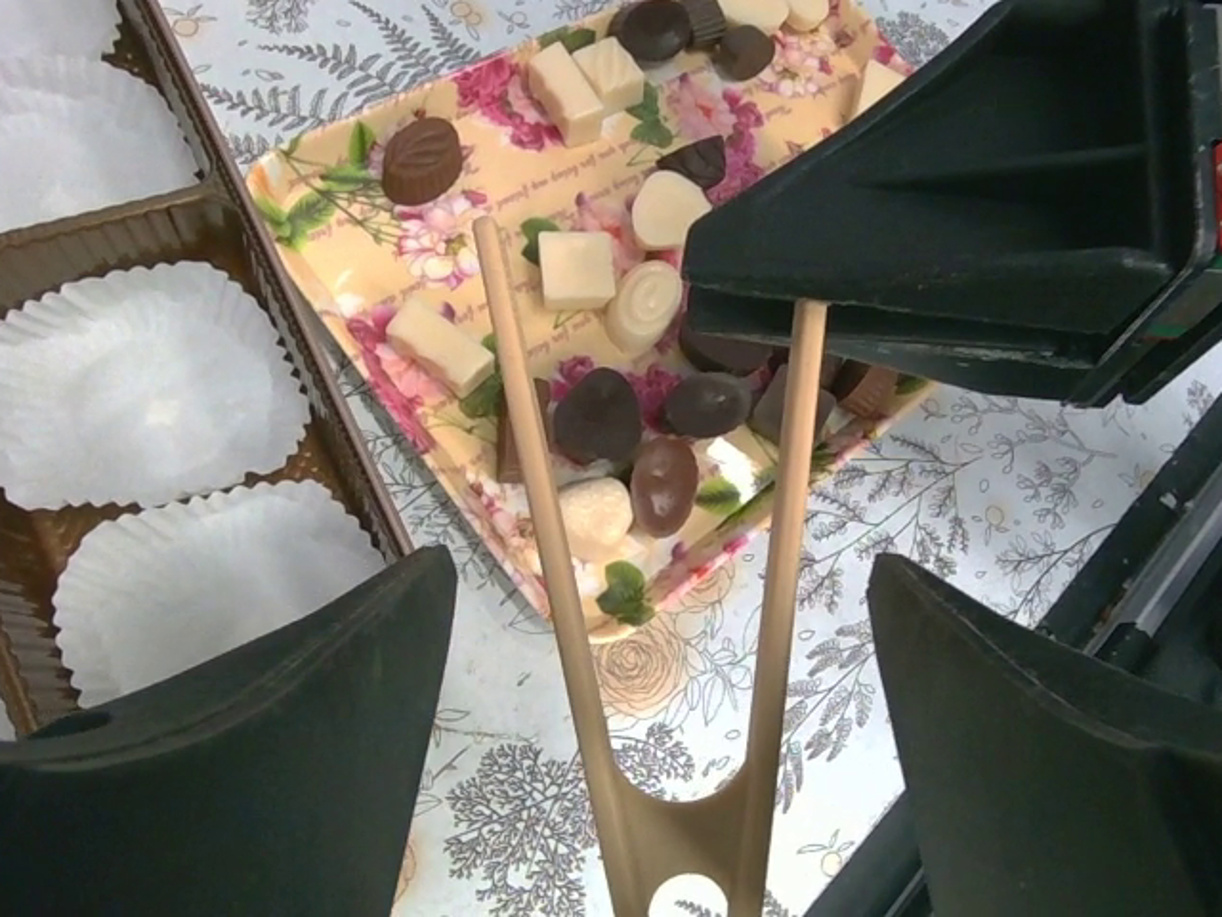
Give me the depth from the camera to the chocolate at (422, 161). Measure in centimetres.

Roughly 30 cm.

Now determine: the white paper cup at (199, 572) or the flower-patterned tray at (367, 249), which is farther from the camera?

The flower-patterned tray sits farther back.

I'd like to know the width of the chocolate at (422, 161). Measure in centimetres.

Something like 3 cm.

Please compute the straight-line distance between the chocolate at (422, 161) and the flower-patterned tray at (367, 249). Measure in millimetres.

Around 39 mm, point to point.

